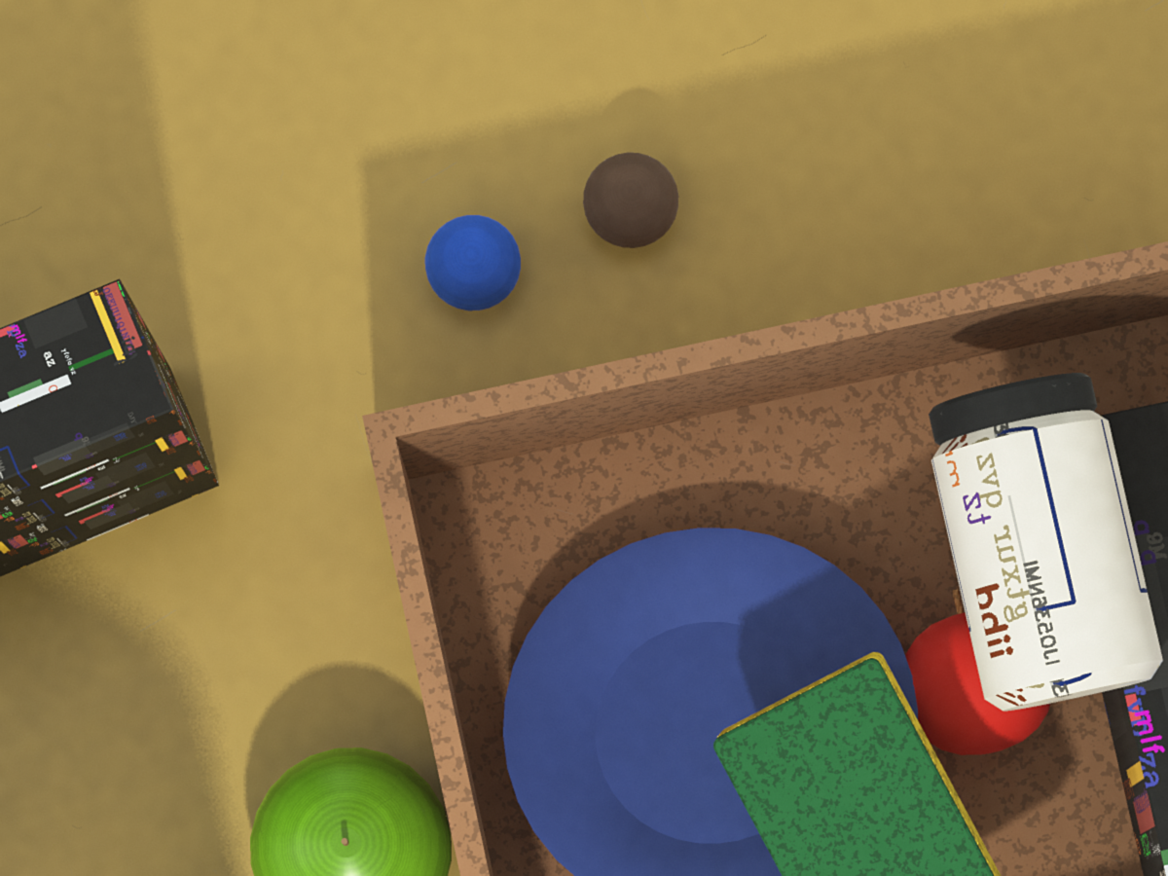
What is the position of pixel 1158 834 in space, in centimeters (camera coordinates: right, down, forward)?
(22.7, 15.6, 177.9)

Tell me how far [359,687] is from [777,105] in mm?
301

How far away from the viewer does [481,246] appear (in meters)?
1.851

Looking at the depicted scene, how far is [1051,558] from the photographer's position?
1733mm

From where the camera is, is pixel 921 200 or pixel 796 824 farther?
pixel 921 200

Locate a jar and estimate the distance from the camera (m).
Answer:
[1042,542], 1.734 m

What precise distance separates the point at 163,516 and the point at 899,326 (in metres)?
0.327

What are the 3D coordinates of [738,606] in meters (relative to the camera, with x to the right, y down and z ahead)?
(0.063, 0.069, 1.840)

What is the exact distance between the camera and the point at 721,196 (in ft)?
6.215

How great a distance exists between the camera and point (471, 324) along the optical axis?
1886 mm

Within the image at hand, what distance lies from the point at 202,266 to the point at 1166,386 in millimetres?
406

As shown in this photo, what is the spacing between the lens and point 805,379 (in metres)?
1.840

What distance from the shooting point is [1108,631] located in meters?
1.732

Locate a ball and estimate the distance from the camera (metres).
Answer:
(472, 263), 1.850 metres

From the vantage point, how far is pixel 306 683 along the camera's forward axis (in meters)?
1.864

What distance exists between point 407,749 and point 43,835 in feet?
0.504

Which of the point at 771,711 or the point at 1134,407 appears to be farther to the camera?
the point at 1134,407

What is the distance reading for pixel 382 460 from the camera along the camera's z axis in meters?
1.756
